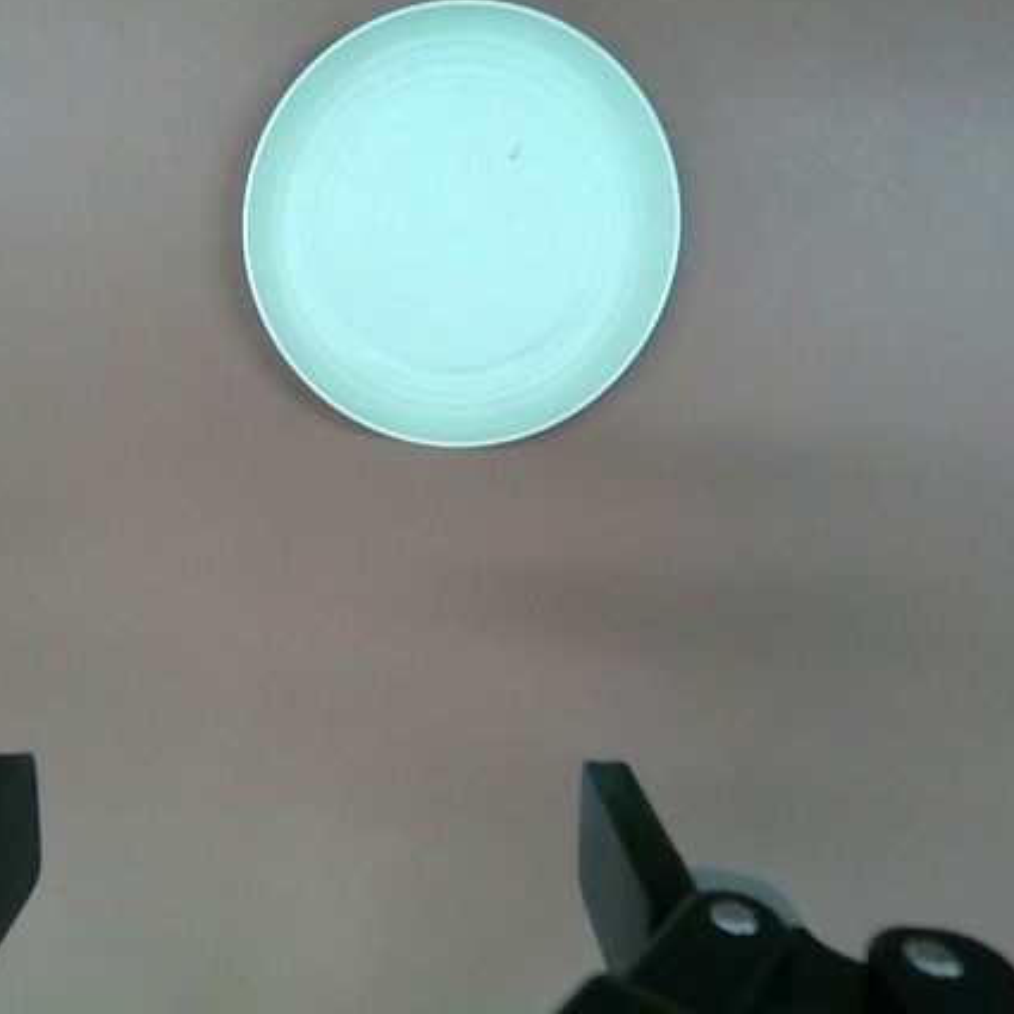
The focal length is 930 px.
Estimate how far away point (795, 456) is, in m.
0.527
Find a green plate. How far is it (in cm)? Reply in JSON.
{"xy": [461, 220], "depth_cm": 49.2}
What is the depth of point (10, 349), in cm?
51.7
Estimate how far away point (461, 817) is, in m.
0.583
